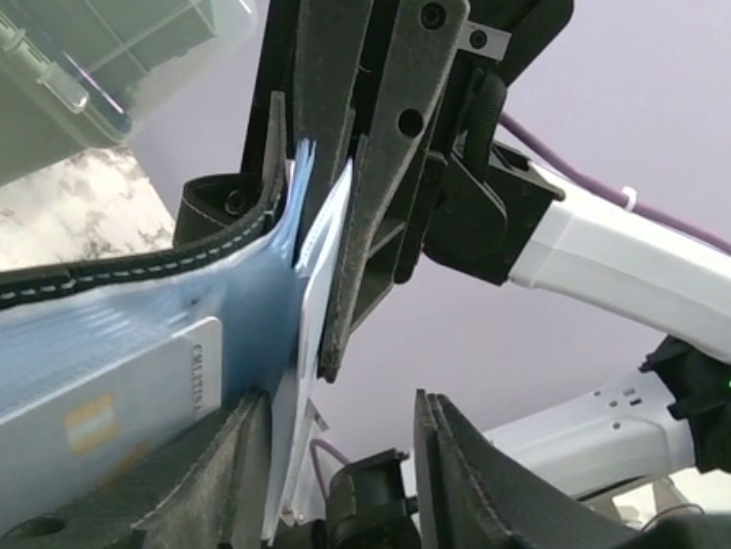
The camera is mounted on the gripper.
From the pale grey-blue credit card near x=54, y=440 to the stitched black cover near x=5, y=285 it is 2.5 centimeters.
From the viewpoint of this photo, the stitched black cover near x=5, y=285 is 9.7 centimeters away.
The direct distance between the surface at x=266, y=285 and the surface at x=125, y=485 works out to 5.1 centimeters.
